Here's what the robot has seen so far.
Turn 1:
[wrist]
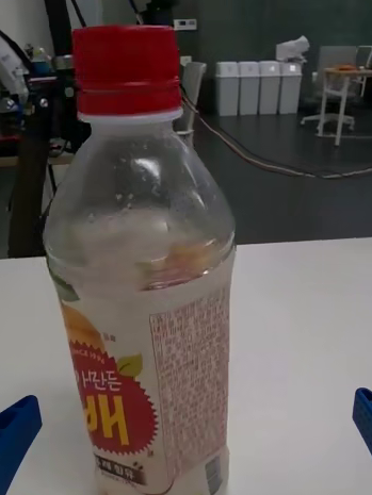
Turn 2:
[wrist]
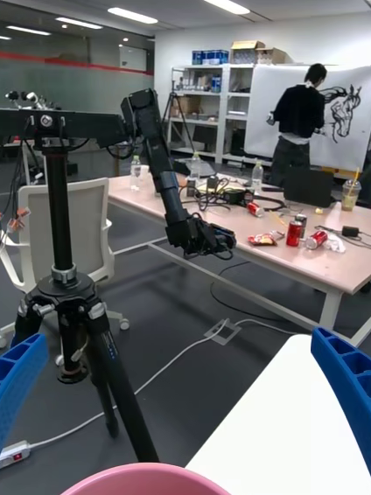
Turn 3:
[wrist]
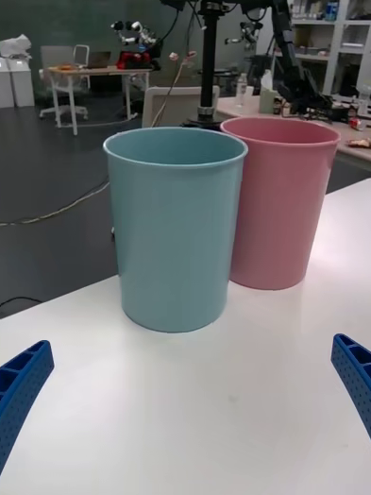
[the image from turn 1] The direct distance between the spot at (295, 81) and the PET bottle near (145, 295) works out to 7.09 m.
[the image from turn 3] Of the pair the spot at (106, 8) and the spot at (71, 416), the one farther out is the spot at (106, 8).
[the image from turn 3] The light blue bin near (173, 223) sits 0.39 m from the camera.
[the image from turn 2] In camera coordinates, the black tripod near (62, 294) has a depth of 0.61 m.
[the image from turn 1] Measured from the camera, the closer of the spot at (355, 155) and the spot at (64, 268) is the spot at (64, 268).
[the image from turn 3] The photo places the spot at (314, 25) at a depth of 6.56 m.
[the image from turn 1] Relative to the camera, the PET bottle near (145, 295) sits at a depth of 0.13 m.
